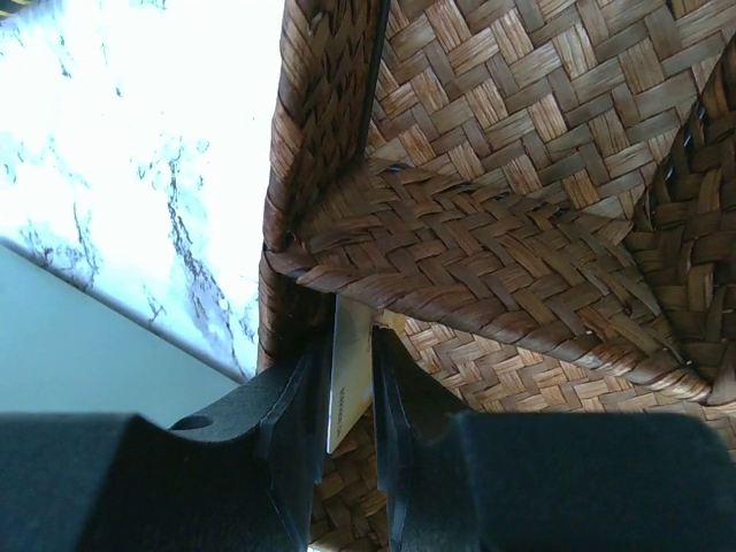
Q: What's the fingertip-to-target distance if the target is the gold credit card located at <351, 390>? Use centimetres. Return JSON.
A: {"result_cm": 2}
